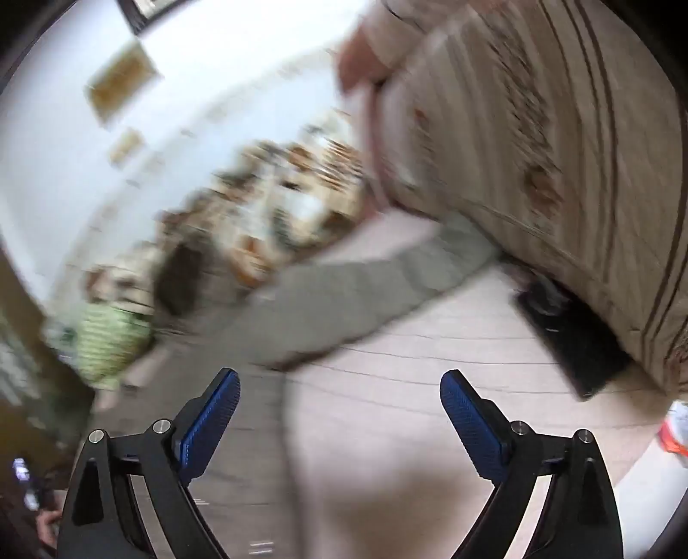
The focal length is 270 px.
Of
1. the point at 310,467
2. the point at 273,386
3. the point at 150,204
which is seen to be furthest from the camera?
the point at 150,204

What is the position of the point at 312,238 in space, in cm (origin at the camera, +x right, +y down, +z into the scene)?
(-6.7, -14.0, 62.9)

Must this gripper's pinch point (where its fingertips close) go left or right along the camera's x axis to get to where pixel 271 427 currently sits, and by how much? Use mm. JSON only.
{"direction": "left", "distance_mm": 73}

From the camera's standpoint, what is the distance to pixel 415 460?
7.43 inches

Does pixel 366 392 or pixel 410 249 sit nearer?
pixel 366 392

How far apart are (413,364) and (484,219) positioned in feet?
0.781

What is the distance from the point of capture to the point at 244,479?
0.202 meters

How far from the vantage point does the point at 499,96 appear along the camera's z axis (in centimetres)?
17.7

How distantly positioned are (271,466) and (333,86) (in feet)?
3.604

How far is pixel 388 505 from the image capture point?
0.165 metres

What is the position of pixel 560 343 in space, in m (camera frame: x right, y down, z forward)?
(0.221, 0.048, 0.195)

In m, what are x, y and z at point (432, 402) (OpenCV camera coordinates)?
(0.089, 0.103, 0.230)

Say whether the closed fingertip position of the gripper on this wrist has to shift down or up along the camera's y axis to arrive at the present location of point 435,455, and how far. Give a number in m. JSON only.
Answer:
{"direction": "down", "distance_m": 0.098}

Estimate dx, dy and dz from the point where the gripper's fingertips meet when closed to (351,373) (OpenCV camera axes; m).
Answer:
(0.012, 0.058, 0.184)

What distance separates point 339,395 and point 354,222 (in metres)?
0.504

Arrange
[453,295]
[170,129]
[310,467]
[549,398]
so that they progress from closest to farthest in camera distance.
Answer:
1. [549,398]
2. [310,467]
3. [453,295]
4. [170,129]

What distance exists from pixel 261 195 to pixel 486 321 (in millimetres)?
631

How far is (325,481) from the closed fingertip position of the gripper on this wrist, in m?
0.161

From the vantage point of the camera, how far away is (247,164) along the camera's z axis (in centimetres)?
72.6

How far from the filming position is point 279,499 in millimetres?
178

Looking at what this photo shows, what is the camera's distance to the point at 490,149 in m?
0.245

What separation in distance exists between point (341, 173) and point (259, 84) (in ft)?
1.821

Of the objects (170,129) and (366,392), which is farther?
(170,129)

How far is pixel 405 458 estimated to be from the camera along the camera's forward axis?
0.640 feet

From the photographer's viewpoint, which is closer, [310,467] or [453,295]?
[310,467]

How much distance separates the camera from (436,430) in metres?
0.203

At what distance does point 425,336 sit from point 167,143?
3.515 feet
